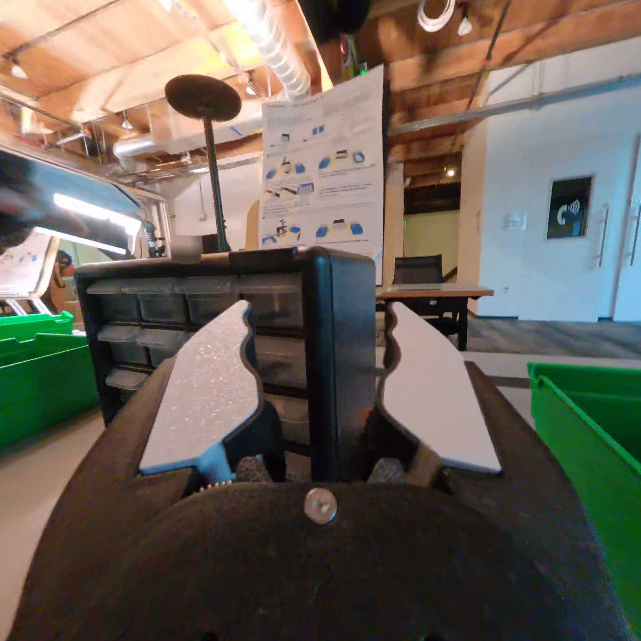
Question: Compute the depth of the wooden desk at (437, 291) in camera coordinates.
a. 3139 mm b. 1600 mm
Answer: b

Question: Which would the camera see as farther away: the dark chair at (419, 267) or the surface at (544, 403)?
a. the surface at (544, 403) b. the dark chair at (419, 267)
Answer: b

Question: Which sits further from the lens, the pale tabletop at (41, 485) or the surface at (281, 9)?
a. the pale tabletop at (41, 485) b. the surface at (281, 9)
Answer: b

